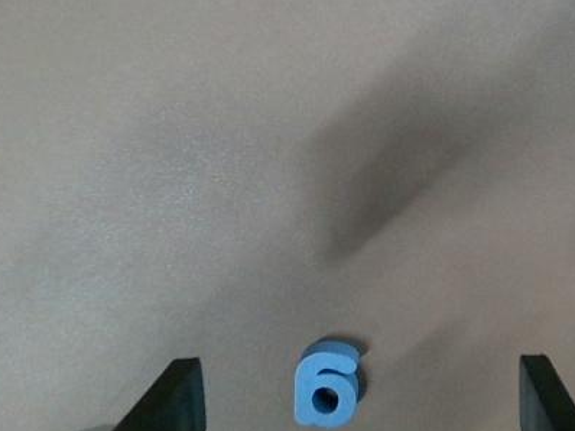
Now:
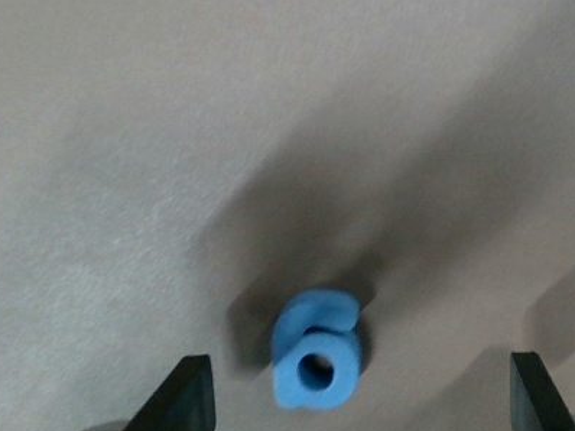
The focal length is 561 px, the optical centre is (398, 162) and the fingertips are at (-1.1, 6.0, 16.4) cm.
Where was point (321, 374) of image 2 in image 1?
[329, 401]
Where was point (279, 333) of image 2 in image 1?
[300, 371]
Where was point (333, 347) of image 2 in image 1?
[339, 384]
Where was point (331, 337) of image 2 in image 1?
[338, 377]
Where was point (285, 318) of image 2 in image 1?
[305, 362]
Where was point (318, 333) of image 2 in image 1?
[329, 373]
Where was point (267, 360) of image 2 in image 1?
[290, 390]
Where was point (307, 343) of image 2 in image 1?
[320, 380]
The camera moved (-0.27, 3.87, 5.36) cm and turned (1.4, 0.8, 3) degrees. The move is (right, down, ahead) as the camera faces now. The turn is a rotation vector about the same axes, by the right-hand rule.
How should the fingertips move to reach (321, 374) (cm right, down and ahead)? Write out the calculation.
In image 1: (329, 401)
Lens distortion: small
Corrected for the turn = (329, 401) rotated by (-1.4, -0.8, -3) degrees = (333, 421)
Parallax in y = 421 - 374 = 47 px
Pixels from centre = 421 - 162 = 259 px
Depth = (focal length * move down - pixels from centre * move ahead) / parallax = (561 * 3.87 - 259 * 5.36) / 47 = (2171.07 - 1388.24) / 47 = 782.83 / 47 = 16.7 cm
Right of the camera = (x - centre x) * depth / focal length = (321 - 398) * 16.7 / 561 = -2.3 cm
Down from the camera = (y - centre y) * depth / focal length = (374 - 162) * 16.7 / 561 = 6.3 cm
Offset = (right, down, depth) - fingertips = (-2.3, 6.3, 16.7) - (-1.1, 6.0, 16.4) = (-1.2, 0.3, 0.3) cm
Between the fingers? yes
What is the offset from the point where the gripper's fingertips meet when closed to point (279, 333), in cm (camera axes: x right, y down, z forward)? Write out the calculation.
In image 1: (300, 371)
Lens distortion: small
Corrected for the turn = (300, 371) rotated by (-1.4, -0.8, -3) degrees = (303, 392)
Parallax in y = 392 - 333 = 59 px
Pixels from centre = 392 - 162 = 230 px
Depth = (focal length * move down - pixels from centre * move ahead) / parallax = (561 * 3.87 - 230 * 5.36) / 59 = (2171.07 - 1232.8) / 59 = 938.27 / 59 = 15.9 cm
Right of the camera = (x - centre x) * depth / focal length = (279 - 398) * 15.9 / 561 = -3.4 cm
Down from the camera = (y - centre y) * depth / focal length = (333 - 162) * 15.9 / 561 = 4.8 cm
Offset = (right, down, depth) - fingertips = (-3.4, 4.8, 15.9) - (-1.1, 6.0, 16.4) = (-2.3, -1.2, -0.5) cm
Between the fingers? maybe
